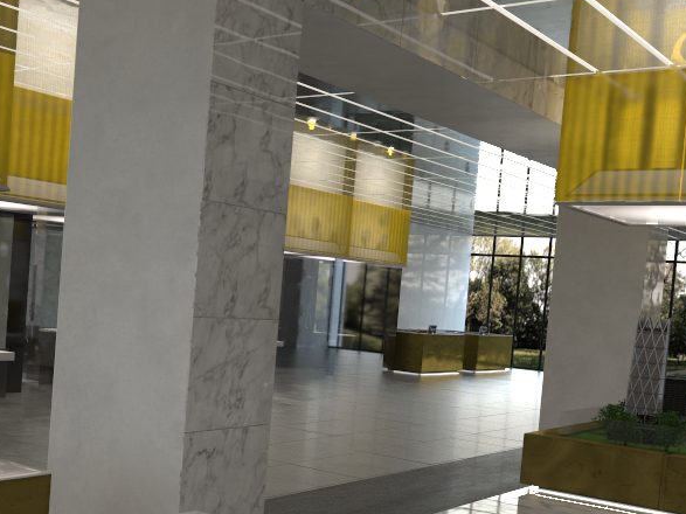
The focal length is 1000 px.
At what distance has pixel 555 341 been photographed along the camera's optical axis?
2125 cm

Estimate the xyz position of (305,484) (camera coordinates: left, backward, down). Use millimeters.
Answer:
(510, -14011, 3139)

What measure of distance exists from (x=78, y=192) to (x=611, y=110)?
844 cm

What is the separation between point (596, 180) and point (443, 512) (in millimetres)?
5085

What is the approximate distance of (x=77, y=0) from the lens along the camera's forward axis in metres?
11.6

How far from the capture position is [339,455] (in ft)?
55.8

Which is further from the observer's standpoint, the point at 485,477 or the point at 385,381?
the point at 385,381

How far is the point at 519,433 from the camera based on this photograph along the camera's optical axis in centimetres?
2271

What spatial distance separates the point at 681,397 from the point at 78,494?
12.2m

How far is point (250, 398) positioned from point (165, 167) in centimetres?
229

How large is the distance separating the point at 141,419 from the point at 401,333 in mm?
30406

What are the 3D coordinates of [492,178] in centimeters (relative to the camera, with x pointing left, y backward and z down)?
(-359, -2740, -195)

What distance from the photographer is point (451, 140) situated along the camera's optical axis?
70.5 feet

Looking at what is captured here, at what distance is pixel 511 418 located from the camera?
25715 millimetres

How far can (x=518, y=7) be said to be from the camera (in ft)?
39.3

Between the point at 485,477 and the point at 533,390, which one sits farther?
the point at 533,390

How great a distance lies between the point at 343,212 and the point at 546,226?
11.4 metres

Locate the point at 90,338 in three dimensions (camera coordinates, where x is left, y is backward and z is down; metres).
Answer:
(2.29, -9.02, 0.74)

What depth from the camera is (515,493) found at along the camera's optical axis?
15259mm

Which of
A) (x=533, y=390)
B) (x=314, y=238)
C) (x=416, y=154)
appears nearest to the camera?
(x=416, y=154)

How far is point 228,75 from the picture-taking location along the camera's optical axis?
8.78 m

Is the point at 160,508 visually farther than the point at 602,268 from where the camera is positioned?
No

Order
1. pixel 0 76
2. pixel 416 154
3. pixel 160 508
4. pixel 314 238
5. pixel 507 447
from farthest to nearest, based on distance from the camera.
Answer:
1. pixel 314 238
2. pixel 416 154
3. pixel 507 447
4. pixel 0 76
5. pixel 160 508
